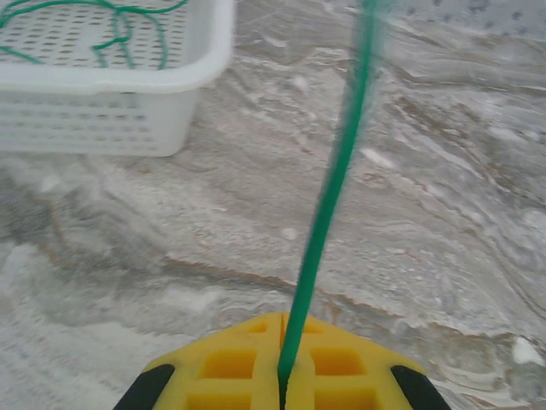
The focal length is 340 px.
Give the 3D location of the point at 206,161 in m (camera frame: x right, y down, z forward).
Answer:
(-0.057, -0.035, 0.269)

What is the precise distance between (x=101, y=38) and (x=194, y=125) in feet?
0.455

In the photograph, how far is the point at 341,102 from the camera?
1.085 feet

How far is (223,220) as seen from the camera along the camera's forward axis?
24.4 cm

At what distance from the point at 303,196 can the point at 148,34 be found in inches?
9.11

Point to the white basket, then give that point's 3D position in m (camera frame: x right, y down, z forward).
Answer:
(111,81), at (-0.077, -0.057, 0.154)

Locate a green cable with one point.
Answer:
[334,179]

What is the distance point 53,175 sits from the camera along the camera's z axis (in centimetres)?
24.3

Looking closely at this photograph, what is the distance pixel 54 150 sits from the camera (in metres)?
0.238

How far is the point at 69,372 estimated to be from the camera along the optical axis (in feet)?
0.596

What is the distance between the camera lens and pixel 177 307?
0.681 feet

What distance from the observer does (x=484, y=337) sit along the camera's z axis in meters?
0.225

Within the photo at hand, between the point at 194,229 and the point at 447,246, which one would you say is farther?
the point at 447,246

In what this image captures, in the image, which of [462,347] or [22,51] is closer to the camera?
[462,347]

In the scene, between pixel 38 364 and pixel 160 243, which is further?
pixel 160 243

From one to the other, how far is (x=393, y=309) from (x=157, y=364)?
196mm

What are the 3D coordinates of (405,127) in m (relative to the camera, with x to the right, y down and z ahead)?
(0.125, -0.076, 0.325)

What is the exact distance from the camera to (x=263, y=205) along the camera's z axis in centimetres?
25.6

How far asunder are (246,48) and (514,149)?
0.960 ft
